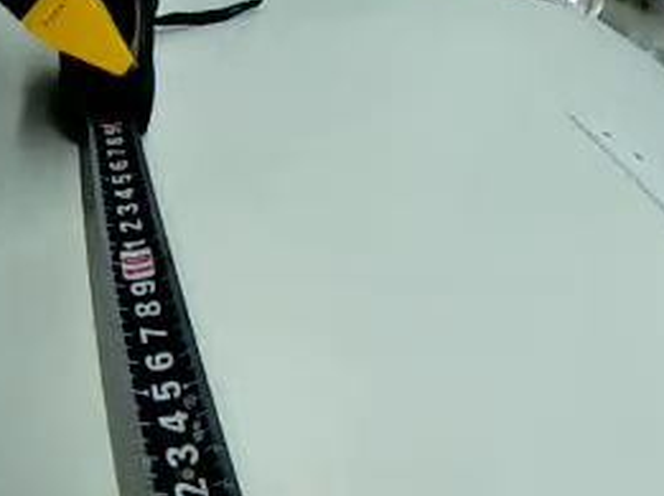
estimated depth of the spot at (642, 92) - 23 in
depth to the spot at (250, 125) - 11 in
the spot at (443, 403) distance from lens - 7 in
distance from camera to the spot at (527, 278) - 9 in
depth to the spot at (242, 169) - 10 in
